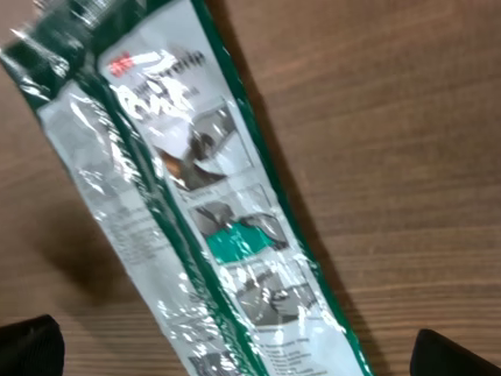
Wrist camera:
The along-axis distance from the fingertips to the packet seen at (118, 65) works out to 139 mm.
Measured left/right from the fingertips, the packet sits 64 mm left.
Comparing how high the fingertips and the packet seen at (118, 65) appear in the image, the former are lower.
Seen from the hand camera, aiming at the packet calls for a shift up.
